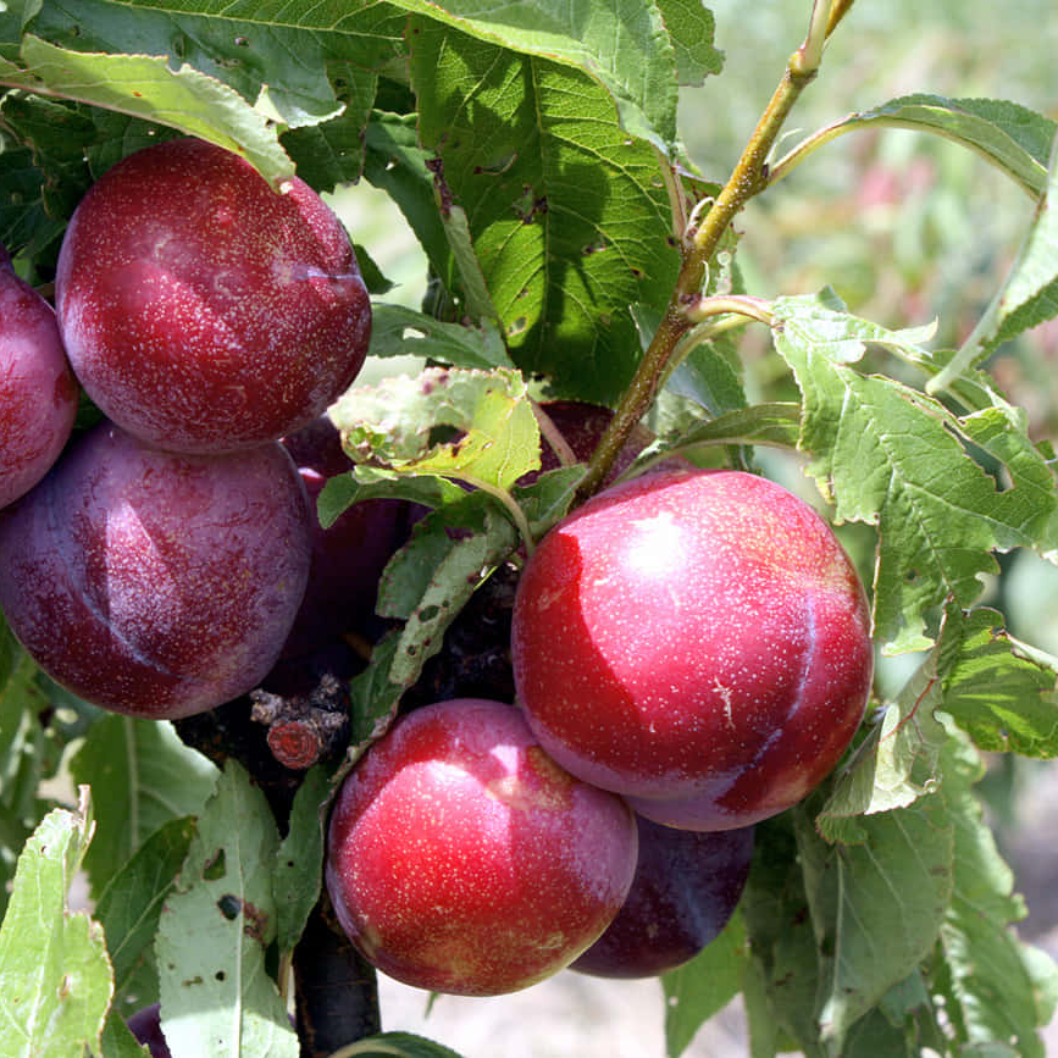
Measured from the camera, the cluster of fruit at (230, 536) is 37.1 centimetres away.
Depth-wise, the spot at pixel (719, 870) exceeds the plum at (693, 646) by 5.4 centimetres.
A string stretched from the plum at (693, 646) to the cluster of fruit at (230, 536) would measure 8.3 centimetres.
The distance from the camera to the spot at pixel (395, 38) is 36.8 centimetres.
